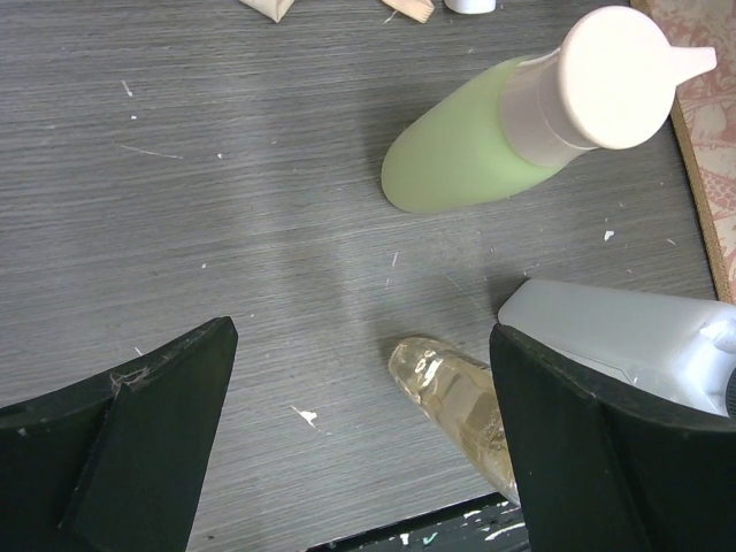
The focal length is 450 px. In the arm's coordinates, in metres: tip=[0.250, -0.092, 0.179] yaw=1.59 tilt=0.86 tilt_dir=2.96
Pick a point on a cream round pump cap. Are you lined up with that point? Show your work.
Cream round pump cap: at (619, 68)
Spot straight below the gripper: (308, 291)
Error right in the image ≈ 0.087 m
Error up in the image ≈ 0.089 m
Image right, in the arm's axes = (cos(yaw), sin(yaw)) = (cos(1.59), sin(1.59)) = (-0.019, 1.000)
Image up, in the arm's axes = (-sin(yaw), cos(yaw)) = (-1.000, -0.019)
Move = error right · image right + error up · image up = 0.087 · (-0.019, 1.000) + 0.089 · (-1.000, -0.019) = (-0.091, 0.085) m
New position = tip + move = (0.250, -0.092) + (-0.091, 0.085) = (0.159, -0.007) m
Length of the move = √((-0.091)² + 0.085²) = 0.125 m
Lined up (within 0.02 m)? 0.125 ≥ 0.02, so no
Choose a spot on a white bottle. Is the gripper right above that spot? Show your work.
White bottle: at (668, 345)
Spot straight below the gripper: (308, 291)
Error right in the image ≈ 0.150 m
Error up in the image ≈ -0.015 m
Image right, in the arm's axes = (cos(yaw), sin(yaw)) = (cos(1.59), sin(1.59)) = (-0.019, 1.000)
Image up, in the arm's axes = (-sin(yaw), cos(yaw)) = (-1.000, -0.019)
Move = error right · image right + error up · image up = 0.150 · (-0.019, 1.000) + (-0.015) · (-1.000, -0.019) = (0.012, 0.150) m
New position = tip + move = (0.250, -0.092) + (0.012, 0.150) = (0.262, 0.058) m
Length of the move = √(0.012² + 0.150²) = 0.150 m
Lined up (within 0.02 m)? 0.150 ≥ 0.02, so no
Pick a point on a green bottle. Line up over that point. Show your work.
Green bottle: at (510, 129)
Spot straight below the gripper: (308, 291)
Error right in the image ≈ 0.068 m
Error up in the image ≈ 0.078 m
Image right, in the arm's axes = (cos(yaw), sin(yaw)) = (cos(1.59), sin(1.59)) = (-0.019, 1.000)
Image up, in the arm's axes = (-sin(yaw), cos(yaw)) = (-1.000, -0.019)
Move = error right · image right + error up · image up = 0.068 · (-0.019, 1.000) + 0.078 · (-1.000, -0.019) = (-0.079, 0.067) m
New position = tip + move = (0.250, -0.092) + (-0.079, 0.067) = (0.171, -0.025) m
Length of the move = √((-0.079)² + 0.067²) = 0.104 m
Lined up before moving (within 0.02 m)? 0.104 ≥ 0.02, so no
